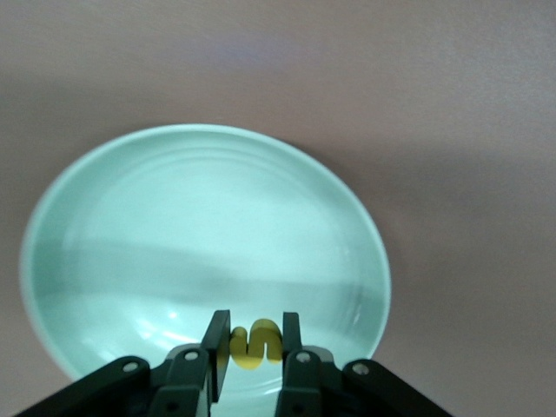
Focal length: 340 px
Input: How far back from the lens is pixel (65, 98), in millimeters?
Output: I'd say 171mm.
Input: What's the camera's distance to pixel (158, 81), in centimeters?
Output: Roughly 16.9cm.
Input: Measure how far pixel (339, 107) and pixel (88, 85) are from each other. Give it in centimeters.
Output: roughly 12.8cm
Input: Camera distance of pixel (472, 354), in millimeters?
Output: Approximately 230mm.
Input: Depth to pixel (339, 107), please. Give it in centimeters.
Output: Roughly 17.4cm.
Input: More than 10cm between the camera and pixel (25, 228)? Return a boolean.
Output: True
